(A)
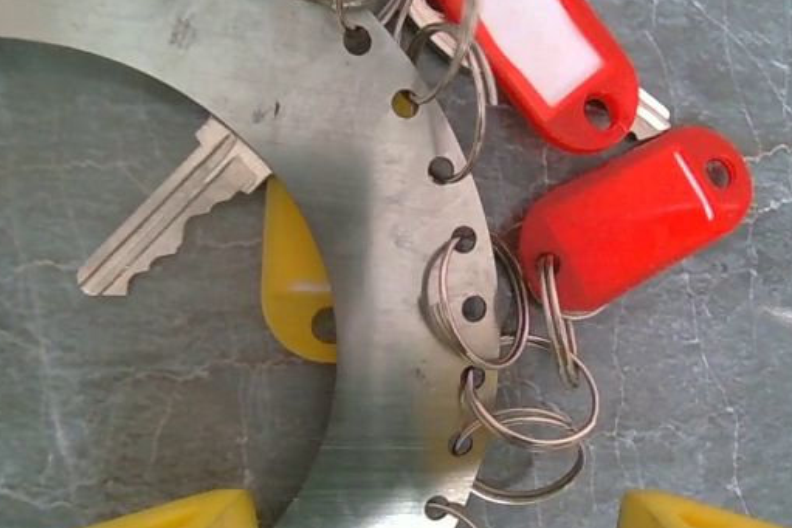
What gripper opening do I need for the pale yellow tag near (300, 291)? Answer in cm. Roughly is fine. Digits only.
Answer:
1
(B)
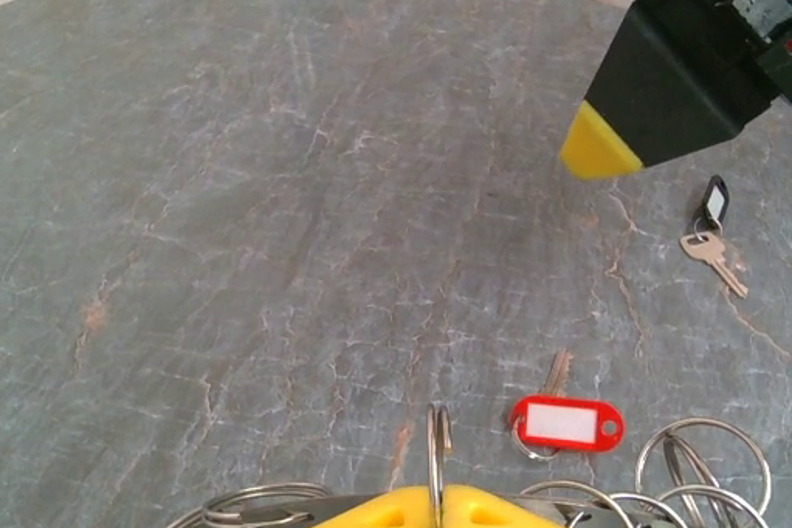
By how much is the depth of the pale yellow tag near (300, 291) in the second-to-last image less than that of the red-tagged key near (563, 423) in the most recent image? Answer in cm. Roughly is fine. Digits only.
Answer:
17
